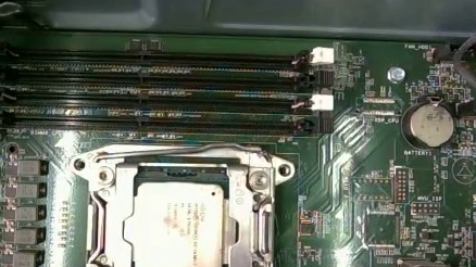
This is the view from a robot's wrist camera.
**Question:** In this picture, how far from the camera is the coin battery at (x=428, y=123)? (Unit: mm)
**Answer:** 194 mm from the camera.

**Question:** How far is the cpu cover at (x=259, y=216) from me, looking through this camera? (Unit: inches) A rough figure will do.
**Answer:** About 8 in from the camera.

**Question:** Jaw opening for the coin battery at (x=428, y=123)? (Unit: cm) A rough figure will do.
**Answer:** Close to 2 cm.

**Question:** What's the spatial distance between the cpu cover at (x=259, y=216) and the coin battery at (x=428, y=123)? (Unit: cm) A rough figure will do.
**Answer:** They're about 9 cm apart.

